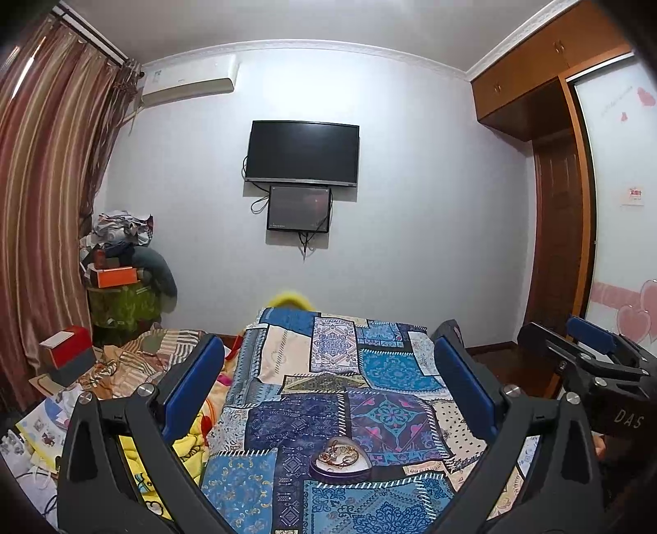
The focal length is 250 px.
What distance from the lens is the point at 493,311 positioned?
1.843 meters

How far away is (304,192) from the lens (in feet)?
5.017

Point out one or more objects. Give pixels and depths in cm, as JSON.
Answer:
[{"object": "patchwork quilt", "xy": [382, 370], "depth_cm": 79.5}]

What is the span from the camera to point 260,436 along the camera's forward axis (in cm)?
39.1

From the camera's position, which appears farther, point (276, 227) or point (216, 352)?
point (276, 227)

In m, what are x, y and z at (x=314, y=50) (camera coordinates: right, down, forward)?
(-0.120, -1.693, 1.462)

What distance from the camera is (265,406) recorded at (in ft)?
1.545

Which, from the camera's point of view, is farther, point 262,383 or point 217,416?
point 262,383

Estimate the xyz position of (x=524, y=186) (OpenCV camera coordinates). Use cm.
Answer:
(179.3, -71.9, 173.2)

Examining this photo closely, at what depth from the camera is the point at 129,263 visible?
1206mm

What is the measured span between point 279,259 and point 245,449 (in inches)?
53.03

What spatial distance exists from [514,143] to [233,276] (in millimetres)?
2672

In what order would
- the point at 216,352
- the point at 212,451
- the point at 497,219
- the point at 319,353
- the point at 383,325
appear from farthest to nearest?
1. the point at 497,219
2. the point at 383,325
3. the point at 319,353
4. the point at 212,451
5. the point at 216,352

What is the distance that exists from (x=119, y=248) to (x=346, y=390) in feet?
5.024

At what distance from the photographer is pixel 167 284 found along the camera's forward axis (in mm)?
1479

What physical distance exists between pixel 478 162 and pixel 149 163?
8.560 ft

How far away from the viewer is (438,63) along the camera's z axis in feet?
4.980

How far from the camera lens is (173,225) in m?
1.548
